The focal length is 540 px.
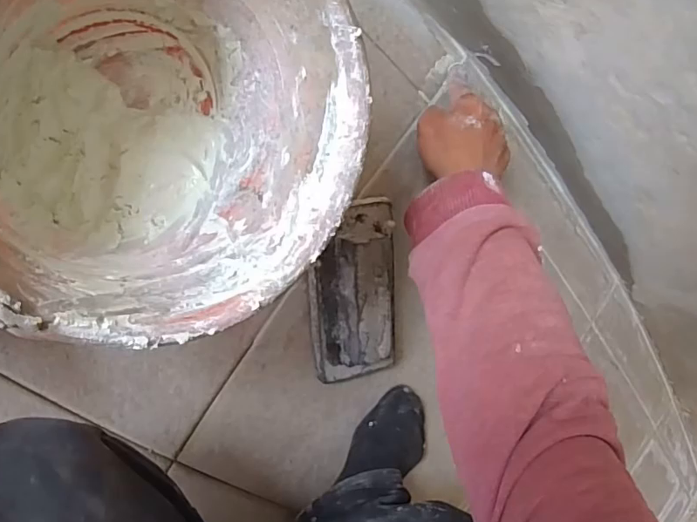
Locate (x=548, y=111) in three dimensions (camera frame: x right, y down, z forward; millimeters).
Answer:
(194, -153, 490)

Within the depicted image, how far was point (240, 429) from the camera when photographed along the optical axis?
460 millimetres

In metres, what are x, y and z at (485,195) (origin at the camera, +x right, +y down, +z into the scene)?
(0.101, -0.051, 0.391)

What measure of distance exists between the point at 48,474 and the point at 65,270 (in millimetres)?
111

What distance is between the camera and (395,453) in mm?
507

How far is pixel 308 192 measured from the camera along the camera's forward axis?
11.61 inches

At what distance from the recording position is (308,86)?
0.975 ft

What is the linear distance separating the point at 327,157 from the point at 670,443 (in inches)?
41.95

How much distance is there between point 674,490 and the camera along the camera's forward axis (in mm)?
1080

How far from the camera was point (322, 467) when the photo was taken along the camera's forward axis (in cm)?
51.5

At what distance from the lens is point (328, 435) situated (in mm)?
511

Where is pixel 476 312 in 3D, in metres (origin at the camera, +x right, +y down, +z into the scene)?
(0.083, 0.032, 0.338)

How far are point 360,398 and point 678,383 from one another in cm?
67.9

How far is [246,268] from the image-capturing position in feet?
0.94

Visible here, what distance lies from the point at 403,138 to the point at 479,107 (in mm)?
80

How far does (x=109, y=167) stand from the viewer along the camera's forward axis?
350mm

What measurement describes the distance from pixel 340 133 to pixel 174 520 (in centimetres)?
23.6
